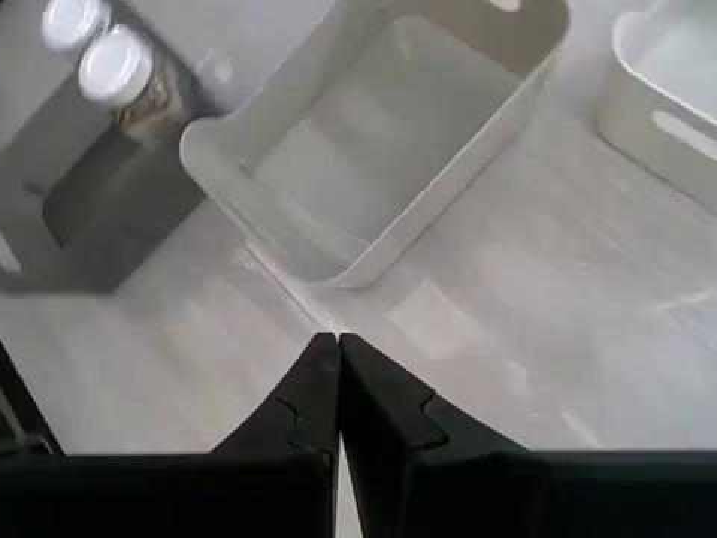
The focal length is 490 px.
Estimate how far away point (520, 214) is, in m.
0.30
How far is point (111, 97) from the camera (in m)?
0.29
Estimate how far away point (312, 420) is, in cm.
6.7
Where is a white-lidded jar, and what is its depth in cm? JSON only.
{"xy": [129, 76], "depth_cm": 28.4}
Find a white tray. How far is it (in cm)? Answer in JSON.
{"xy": [392, 105], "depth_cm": 33.8}
